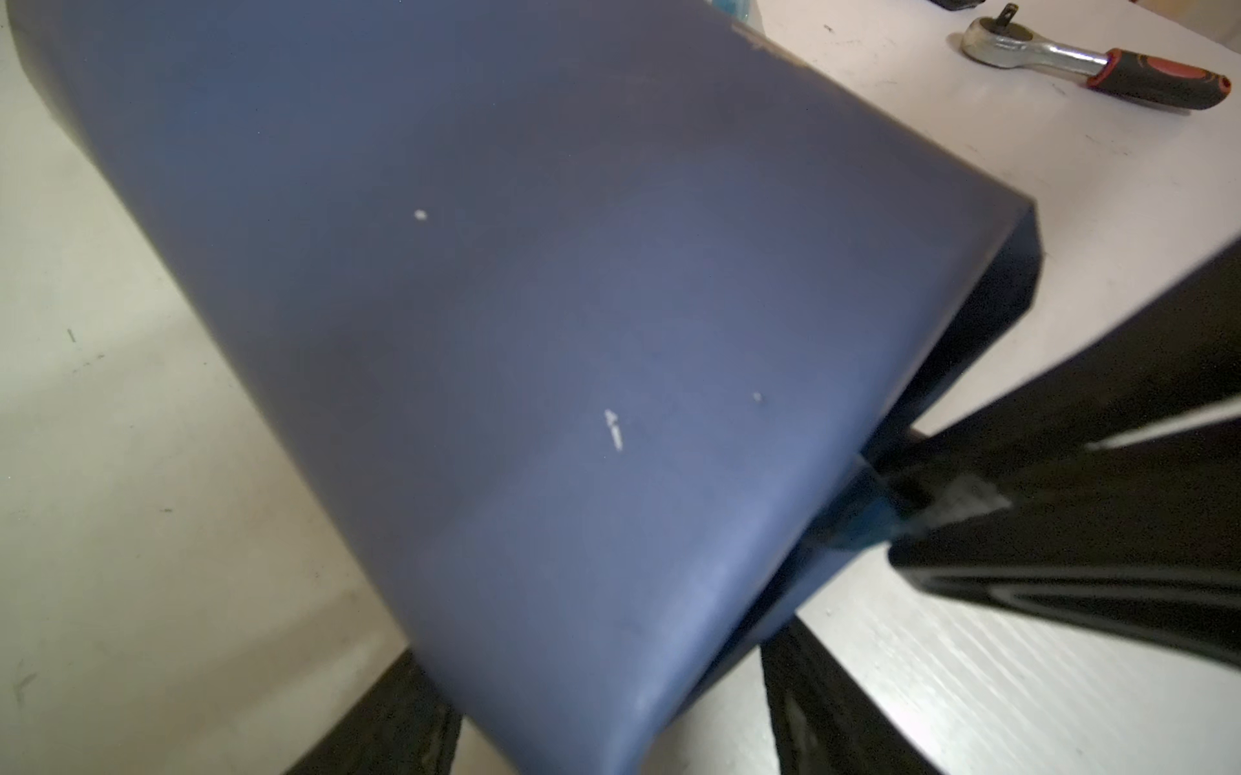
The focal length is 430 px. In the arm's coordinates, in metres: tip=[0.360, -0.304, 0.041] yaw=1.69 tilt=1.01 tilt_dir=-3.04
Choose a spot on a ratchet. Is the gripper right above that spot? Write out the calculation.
Ratchet: at (1088, 63)
Going straight down, the gripper lands at: (616, 636)
Error right in the image ≈ 0.286 m
Error up in the image ≈ 0.281 m
Image right, in the arm's axes = (cos(yaw), sin(yaw)) = (cos(1.69), sin(1.69)) = (-0.119, 0.993)
Image up, in the arm's axes = (-sin(yaw), cos(yaw)) = (-0.993, -0.119)
Move = error right × image right + error up × image up = 0.286 × (-0.119, 0.993) + 0.281 × (-0.993, -0.119) = (-0.313, 0.251) m
Target = tip + move = (0.360, -0.304) + (-0.313, 0.251) = (0.047, -0.053) m
Distance to move = √((-0.313)² + 0.251²) = 0.401 m
Lined up (within 0.02 m)? 0.401 ≥ 0.02, so no
